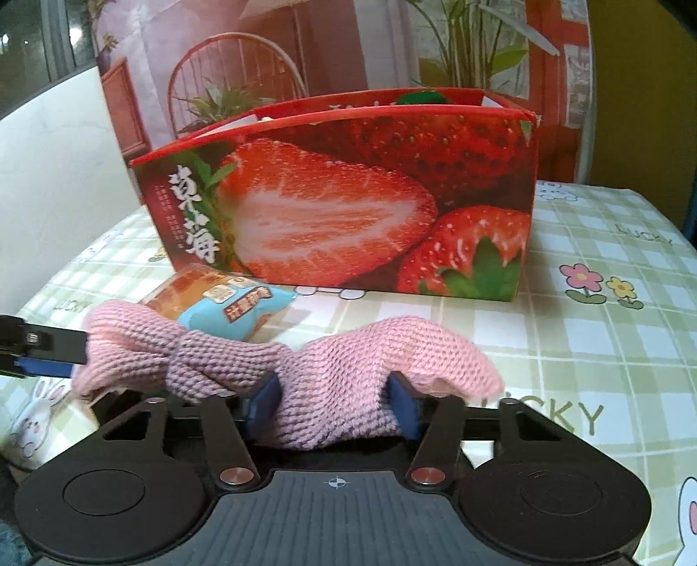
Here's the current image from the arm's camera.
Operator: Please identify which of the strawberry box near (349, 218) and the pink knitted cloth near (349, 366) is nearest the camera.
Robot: The pink knitted cloth, it seems.
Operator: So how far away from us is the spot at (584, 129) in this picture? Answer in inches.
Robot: Estimated at 13.9 in.
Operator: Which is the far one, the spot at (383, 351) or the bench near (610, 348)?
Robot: Looks like the bench near (610, 348).
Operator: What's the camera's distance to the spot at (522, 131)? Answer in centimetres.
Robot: 13.3 cm, roughly.
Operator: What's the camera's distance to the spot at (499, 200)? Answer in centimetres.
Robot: Around 16.5 cm.
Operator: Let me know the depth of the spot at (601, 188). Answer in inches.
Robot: Estimated at 14.2 in.
